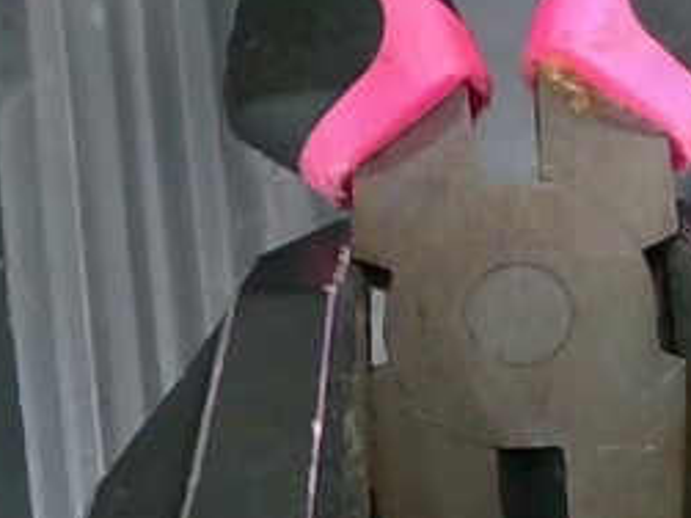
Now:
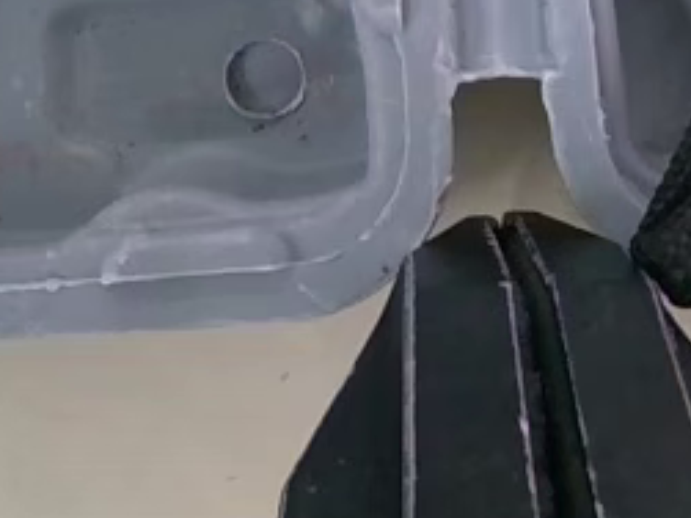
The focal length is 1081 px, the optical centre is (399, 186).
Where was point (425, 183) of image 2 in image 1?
out of view
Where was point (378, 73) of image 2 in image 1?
out of view
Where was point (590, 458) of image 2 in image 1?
on the gripper
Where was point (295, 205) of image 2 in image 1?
out of view
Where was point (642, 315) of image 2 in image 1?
on the gripper
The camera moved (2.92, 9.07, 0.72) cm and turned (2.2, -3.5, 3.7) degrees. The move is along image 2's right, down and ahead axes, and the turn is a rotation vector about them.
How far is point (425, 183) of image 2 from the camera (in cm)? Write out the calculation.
In image 1: out of view, so can't triangulate
Depth by eye ≈ 9.2 cm
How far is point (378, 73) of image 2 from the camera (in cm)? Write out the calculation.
In image 1: out of view, so can't triangulate
Depth by eye ≈ 9.4 cm
